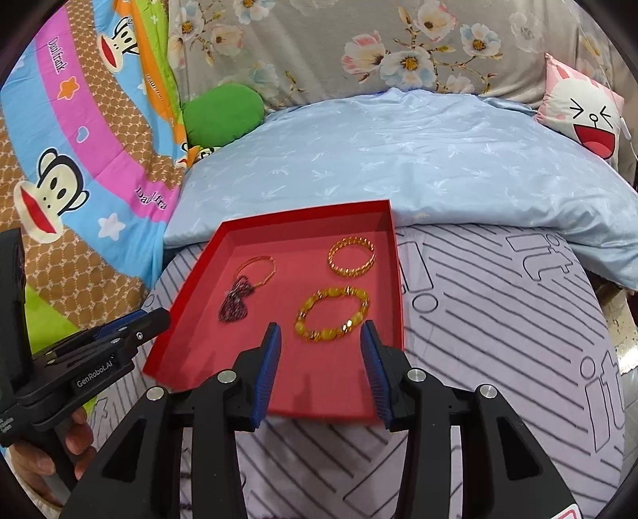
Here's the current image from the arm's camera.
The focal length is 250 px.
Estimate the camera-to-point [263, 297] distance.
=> 11.2 in
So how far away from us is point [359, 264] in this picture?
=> 11.1 in
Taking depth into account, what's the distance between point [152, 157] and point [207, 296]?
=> 20.0 in
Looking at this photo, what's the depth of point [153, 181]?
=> 19.6 in
